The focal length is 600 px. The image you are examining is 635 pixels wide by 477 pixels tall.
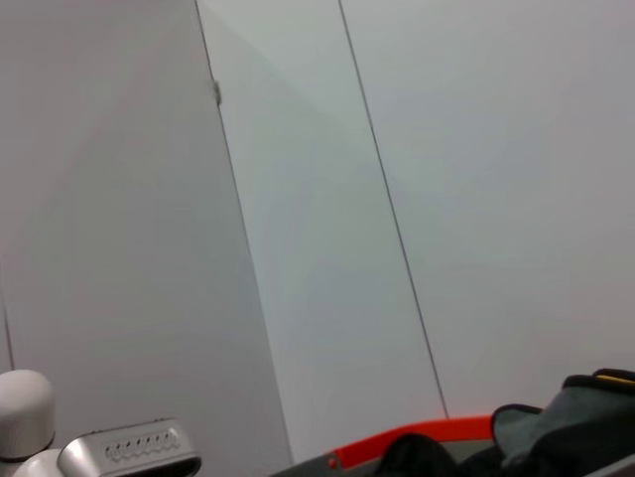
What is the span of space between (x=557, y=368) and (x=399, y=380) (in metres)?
0.224

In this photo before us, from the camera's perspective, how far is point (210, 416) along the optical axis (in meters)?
0.937

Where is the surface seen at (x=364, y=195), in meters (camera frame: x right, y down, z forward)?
(0.054, -0.061, 0.798)

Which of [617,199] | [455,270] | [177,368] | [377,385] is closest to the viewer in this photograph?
[617,199]

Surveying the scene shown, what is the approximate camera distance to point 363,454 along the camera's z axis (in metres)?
0.675

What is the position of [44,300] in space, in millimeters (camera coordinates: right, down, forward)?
(-390, 83, 844)

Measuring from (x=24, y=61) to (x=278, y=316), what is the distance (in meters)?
0.552

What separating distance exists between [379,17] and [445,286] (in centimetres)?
34.7

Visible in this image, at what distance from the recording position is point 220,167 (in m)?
1.074

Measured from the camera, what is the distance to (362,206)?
80.3 cm

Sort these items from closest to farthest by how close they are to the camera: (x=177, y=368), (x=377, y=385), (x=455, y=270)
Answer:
1. (x=455, y=270)
2. (x=377, y=385)
3. (x=177, y=368)

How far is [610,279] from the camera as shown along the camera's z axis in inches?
21.39

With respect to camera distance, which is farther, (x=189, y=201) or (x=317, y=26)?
(x=189, y=201)

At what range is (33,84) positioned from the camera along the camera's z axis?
0.918m

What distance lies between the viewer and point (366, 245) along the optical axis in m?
0.799

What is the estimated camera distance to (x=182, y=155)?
1.035 meters

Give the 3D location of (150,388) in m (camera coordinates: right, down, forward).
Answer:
(-0.258, 0.217, 0.896)

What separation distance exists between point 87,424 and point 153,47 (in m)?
0.634

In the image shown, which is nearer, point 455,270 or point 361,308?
point 455,270

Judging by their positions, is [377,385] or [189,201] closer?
[377,385]

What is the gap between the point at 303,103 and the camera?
0.899m

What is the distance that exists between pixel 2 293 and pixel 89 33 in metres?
0.452

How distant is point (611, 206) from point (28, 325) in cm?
73.1
